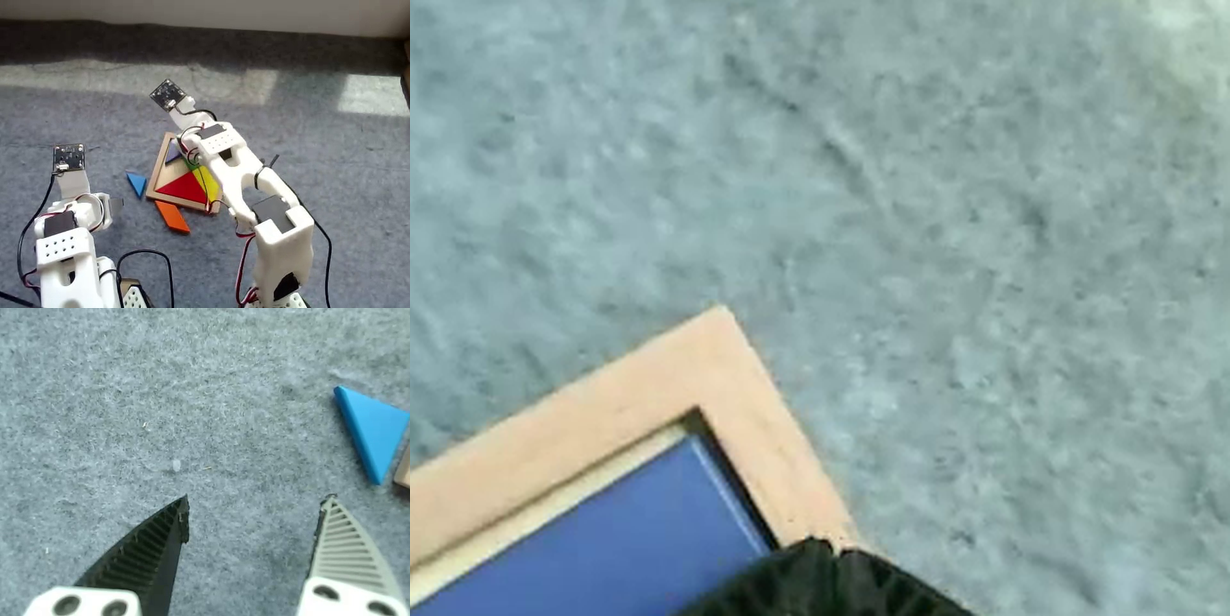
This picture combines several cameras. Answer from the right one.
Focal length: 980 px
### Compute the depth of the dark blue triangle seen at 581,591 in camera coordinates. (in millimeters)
122

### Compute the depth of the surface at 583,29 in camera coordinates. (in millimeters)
141

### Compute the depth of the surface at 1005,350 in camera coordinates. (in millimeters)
140

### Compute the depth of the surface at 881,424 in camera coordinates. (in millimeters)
137

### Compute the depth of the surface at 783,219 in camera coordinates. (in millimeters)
140

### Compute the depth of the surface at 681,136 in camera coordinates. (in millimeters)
140

